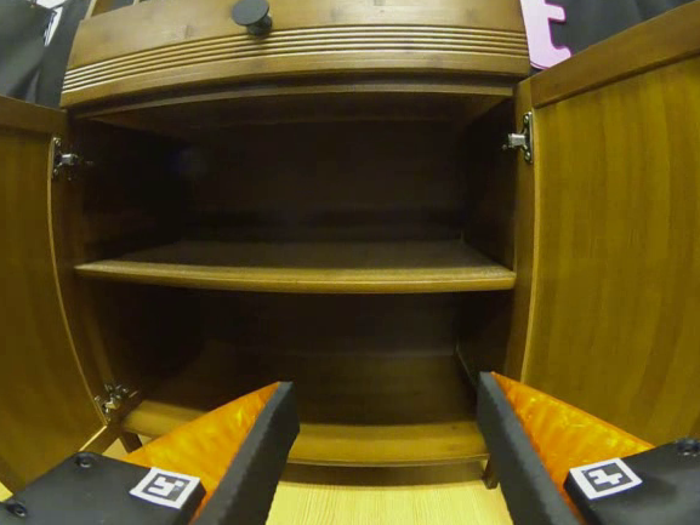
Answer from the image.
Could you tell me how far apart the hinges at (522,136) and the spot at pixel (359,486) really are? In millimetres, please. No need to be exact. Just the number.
622
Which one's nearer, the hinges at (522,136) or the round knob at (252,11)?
round knob
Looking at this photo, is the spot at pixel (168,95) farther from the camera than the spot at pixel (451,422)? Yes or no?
no
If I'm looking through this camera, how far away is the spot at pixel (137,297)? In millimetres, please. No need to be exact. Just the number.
586
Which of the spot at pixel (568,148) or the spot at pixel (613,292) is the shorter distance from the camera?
spot at pixel (613,292)
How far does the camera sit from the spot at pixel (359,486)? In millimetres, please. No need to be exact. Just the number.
544
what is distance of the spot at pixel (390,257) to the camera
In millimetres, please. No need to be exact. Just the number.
551
